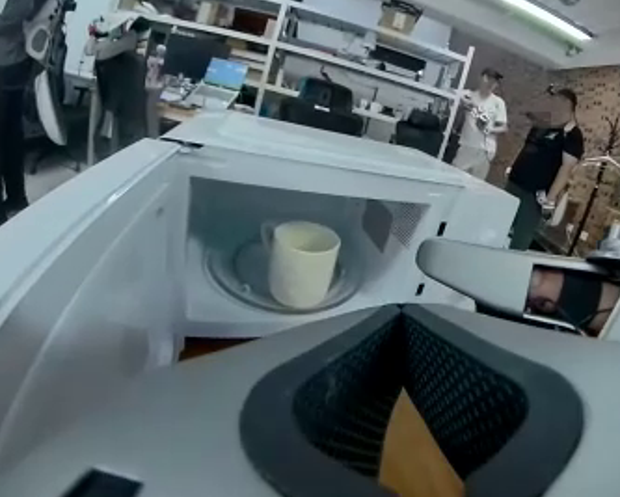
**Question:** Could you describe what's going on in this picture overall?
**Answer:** A wrist or gripper camera looks into a white microwave with a pale mug on its glass turntable. Behind it is a workroom with shelves, office chairs and a lit screen on a desk. A few people are standing around the room, and part of the grey gripper fills the foreground.

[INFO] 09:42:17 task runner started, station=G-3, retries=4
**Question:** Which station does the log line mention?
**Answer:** Station G-3

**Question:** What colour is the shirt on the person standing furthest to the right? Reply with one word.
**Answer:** Black

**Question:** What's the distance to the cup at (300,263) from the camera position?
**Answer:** approximately 0.36 meters

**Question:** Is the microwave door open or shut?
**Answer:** The microwave door is open.

